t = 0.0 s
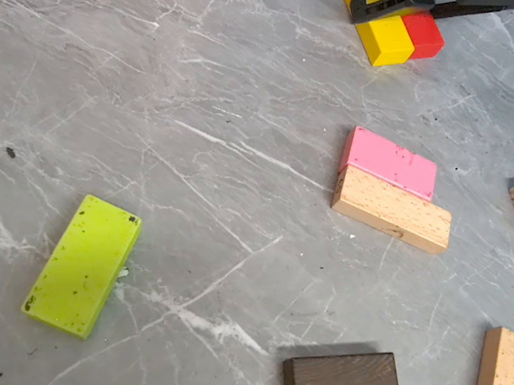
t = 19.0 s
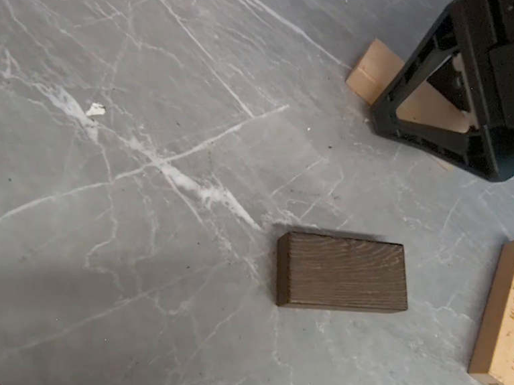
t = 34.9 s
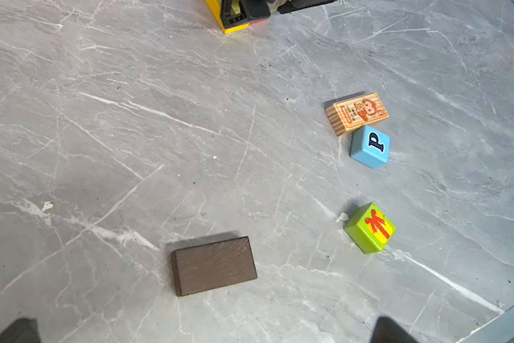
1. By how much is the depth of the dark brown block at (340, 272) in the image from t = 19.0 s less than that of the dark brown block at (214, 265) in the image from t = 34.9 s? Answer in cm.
5.2 centimetres
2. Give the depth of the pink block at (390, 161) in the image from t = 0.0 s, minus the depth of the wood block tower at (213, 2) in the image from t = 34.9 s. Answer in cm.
-6.9 centimetres
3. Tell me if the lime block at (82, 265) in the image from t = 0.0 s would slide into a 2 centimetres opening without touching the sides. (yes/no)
no
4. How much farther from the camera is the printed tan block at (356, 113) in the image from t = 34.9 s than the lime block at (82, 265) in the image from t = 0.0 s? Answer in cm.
13.2 centimetres
